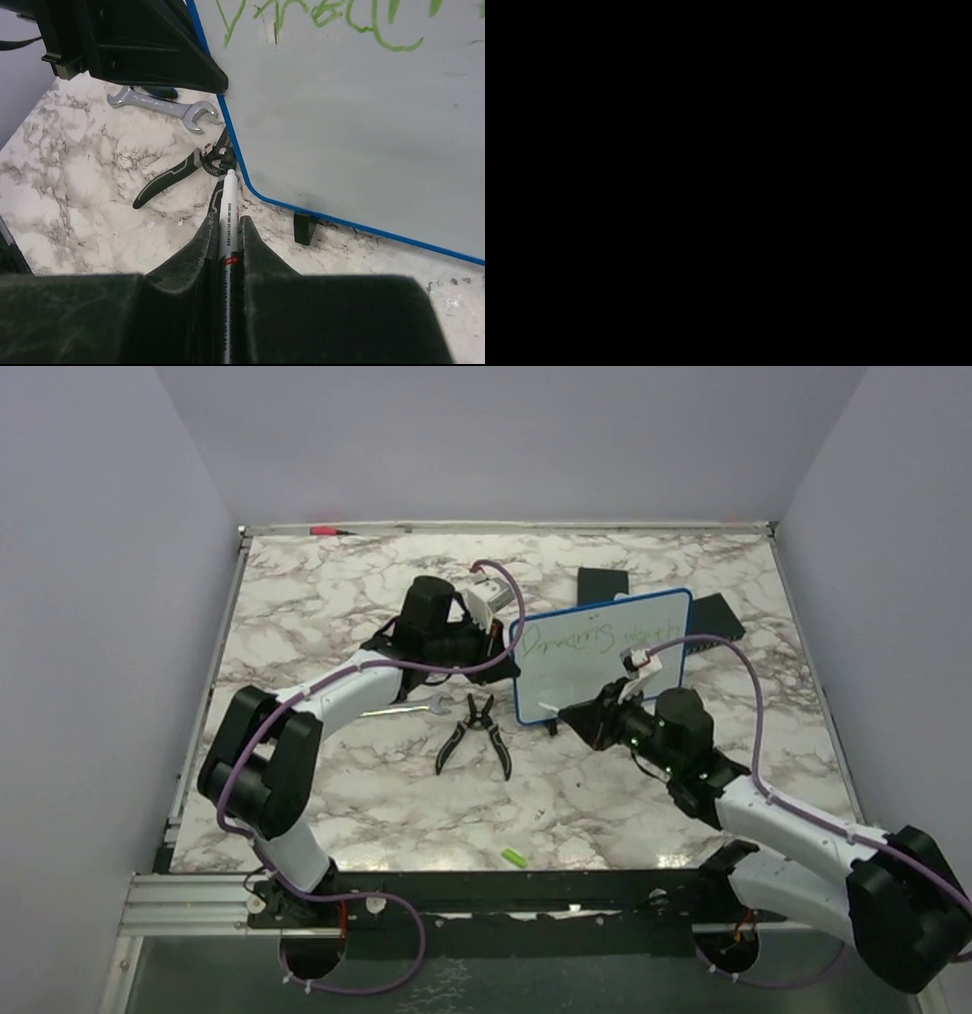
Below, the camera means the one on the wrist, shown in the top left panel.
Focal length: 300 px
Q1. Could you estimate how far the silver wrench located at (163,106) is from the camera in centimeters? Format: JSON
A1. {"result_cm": 40.2}

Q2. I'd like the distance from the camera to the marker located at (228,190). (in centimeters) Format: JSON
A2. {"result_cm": 16.7}

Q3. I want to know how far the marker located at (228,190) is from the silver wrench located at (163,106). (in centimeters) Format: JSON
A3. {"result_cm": 27.8}

